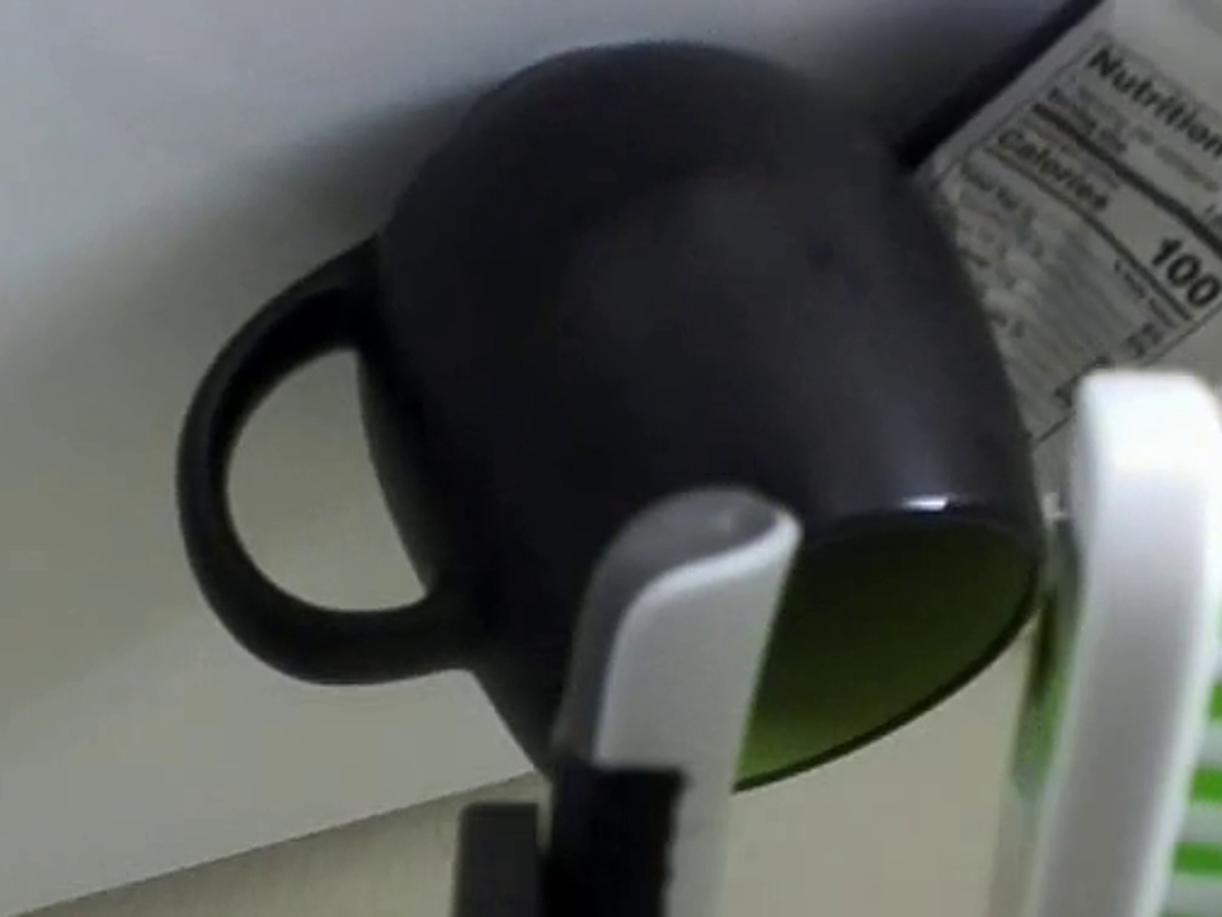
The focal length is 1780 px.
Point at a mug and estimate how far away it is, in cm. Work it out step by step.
Position in the image: (651, 309)
Endpoints: (426, 672), (923, 202)
Apparent size = √((923 − 426)² + (672 − 202)²) = 684 px
Physical size ≈ 10.8 cm
Depth = focal length × physical size ÷ apparent size = 1780 × 10.8 ÷ 684 = 28.1 cm
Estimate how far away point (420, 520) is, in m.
0.286
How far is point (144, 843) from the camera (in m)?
0.515
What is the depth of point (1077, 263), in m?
0.327
